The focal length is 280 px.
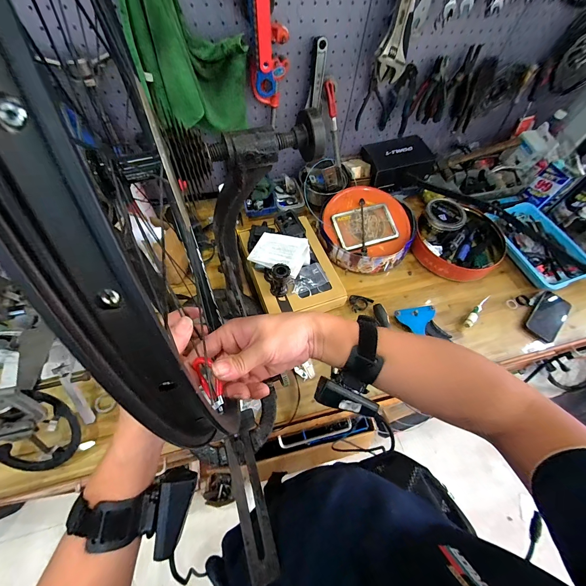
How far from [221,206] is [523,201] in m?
1.153

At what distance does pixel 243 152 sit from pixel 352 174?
2.317 feet

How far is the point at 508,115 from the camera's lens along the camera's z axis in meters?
0.962

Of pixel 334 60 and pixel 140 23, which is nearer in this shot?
pixel 140 23

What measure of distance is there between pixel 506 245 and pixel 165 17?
1.090 meters

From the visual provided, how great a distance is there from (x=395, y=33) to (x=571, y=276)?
91.1 centimetres

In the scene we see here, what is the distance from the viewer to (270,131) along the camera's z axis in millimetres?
320

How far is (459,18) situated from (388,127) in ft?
0.923

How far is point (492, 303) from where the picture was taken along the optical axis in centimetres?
84.4

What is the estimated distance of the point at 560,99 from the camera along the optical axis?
933mm

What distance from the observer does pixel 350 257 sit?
0.832m

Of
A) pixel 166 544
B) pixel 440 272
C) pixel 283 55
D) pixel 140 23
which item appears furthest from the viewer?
pixel 440 272

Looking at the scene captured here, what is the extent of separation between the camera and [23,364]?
599 mm

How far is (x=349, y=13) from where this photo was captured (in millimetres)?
659

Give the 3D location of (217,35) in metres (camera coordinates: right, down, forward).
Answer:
(-0.171, -0.587, 0.645)

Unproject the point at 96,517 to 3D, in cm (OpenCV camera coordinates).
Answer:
(-16.7, 19.1, 24.0)

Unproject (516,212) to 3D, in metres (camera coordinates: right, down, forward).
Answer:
(0.819, -0.294, 1.037)

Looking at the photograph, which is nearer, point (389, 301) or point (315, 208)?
point (389, 301)

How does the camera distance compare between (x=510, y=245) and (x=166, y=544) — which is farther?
(x=510, y=245)

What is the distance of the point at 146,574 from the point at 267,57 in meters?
1.755

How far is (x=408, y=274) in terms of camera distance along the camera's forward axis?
89.7cm

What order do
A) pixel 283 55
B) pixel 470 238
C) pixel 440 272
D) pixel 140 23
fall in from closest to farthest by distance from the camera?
pixel 140 23 → pixel 283 55 → pixel 440 272 → pixel 470 238

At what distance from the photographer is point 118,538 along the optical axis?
0.243 metres
